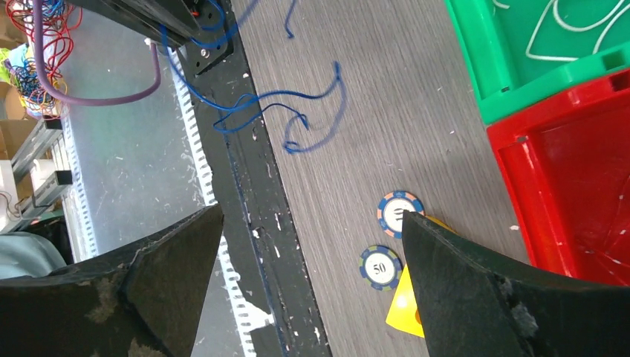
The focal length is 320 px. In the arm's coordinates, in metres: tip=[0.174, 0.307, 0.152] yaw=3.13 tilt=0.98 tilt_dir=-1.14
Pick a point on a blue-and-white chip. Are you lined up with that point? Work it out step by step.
Blue-and-white chip: pixel (379, 262)
Going straight down, the gripper lands at: (403, 195)
Gap right in the image ≈ -0.022 m
Gap up in the image ≈ -0.060 m
Image right, in the arm's axes = (cos(yaw), sin(yaw)) = (cos(3.13), sin(3.13)) = (-1.000, 0.012)
Image up, in the arm's axes = (-sin(yaw), cos(yaw)) = (-0.012, -1.000)
Move = gap right × image right + gap up × image up = -0.022 × (-1.000, 0.012) + (-0.060) × (-0.012, -1.000) = (0.023, 0.060) m
Target = tip + move = (0.174, 0.307) + (0.023, 0.060) = (0.197, 0.367) m
Length of the move = √(0.023² + 0.060²) = 0.064 m
Lined up (within 0.02 m)? 0.064 ≥ 0.02, so no
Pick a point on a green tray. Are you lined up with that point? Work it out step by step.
Green tray: pixel (504, 63)
Going straight down, the gripper lands at: (403, 195)
Gap right in the image ≈ 0.073 m
Gap up in the image ≈ 0.082 m
Image right, in the arm's axes = (cos(yaw), sin(yaw)) = (cos(3.13), sin(3.13)) = (-1.000, 0.012)
Image up, in the arm's axes = (-sin(yaw), cos(yaw)) = (-0.012, -1.000)
Move = gap right × image right + gap up × image up = 0.073 × (-1.000, 0.012) + 0.082 × (-0.012, -1.000) = (-0.074, -0.081) m
Target = tip + move = (0.174, 0.307) + (-0.074, -0.081) = (0.100, 0.226) m
Length of the move = √((-0.074)² + (-0.081)²) = 0.110 m
Lined up (within 0.02 m)? 0.110 ≥ 0.02, so no
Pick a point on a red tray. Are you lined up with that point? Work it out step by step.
Red tray: pixel (561, 143)
Going straight down, the gripper lands at: (403, 195)
Gap right in the image ≈ 0.104 m
Gap up in the image ≈ 0.038 m
Image right, in the arm's axes = (cos(yaw), sin(yaw)) = (cos(3.13), sin(3.13)) = (-1.000, 0.012)
Image up, in the arm's axes = (-sin(yaw), cos(yaw)) = (-0.012, -1.000)
Move = gap right × image right + gap up × image up = 0.104 × (-1.000, 0.012) + 0.038 × (-0.012, -1.000) = (-0.104, -0.037) m
Target = tip + move = (0.174, 0.307) + (-0.104, -0.037) = (0.070, 0.270) m
Length of the move = √((-0.104)² + (-0.037)²) = 0.110 m
Lined up (within 0.02 m)? 0.110 ≥ 0.02, so no
